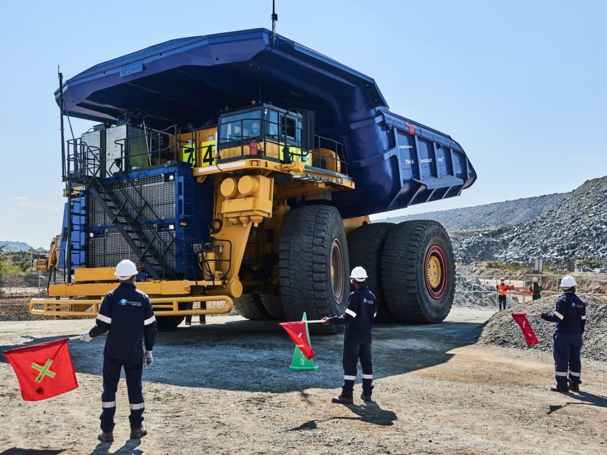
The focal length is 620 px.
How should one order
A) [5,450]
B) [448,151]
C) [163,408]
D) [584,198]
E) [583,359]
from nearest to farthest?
1. [5,450]
2. [163,408]
3. [583,359]
4. [448,151]
5. [584,198]

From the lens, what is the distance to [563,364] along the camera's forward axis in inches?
282

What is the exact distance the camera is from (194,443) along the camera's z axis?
4.77 metres

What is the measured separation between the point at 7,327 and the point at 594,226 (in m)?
53.4

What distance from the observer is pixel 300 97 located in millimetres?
12112

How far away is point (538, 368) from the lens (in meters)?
8.73

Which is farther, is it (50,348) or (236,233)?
(236,233)

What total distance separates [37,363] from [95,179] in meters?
5.90

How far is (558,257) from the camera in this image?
5257 centimetres

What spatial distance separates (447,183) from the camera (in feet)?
52.6

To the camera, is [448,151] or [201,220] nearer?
[201,220]

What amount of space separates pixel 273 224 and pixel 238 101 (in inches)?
104

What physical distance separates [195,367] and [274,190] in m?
4.34

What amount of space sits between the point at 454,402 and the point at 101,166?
24.7 feet

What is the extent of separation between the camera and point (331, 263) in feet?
34.1

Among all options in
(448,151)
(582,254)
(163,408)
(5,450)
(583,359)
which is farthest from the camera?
(582,254)

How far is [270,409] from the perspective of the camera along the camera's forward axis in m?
5.86

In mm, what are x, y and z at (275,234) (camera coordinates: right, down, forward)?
(-513, 136, 11503)

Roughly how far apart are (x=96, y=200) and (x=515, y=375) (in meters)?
7.36

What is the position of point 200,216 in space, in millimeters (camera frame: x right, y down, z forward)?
(-1696, -189, 10226)

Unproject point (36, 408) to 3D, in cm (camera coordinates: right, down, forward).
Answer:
(-247, 168, 576)

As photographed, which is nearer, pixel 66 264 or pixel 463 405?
pixel 463 405

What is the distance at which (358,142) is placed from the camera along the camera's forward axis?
41.6 ft
